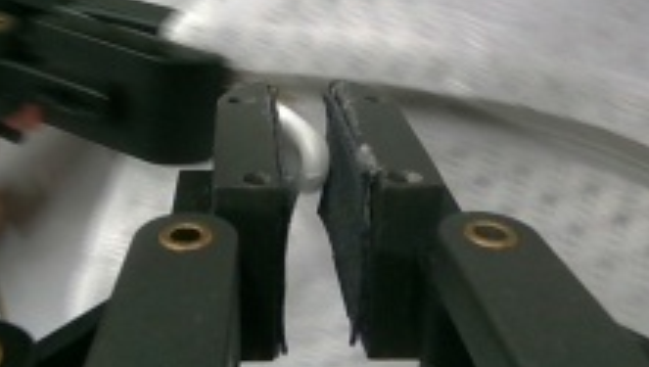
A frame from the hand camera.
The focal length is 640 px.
The camera is separated from the spot at (494, 259) by 0.067 m.
In this image, the depth of the spot at (480, 177) is roughly 0.130 m.
The spot at (201, 142) lies at roughly 0.119 m from the camera.
The straight-line distance between the spot at (54, 353) and the spot at (503, 245) is 0.047 m.
From the lens, the spot at (503, 245) is about 0.070 m away.
The z-distance from the camera to the spot at (54, 353) is 0.062 m.
The estimated depth of the spot at (377, 42) from the camera is 0.122 m.
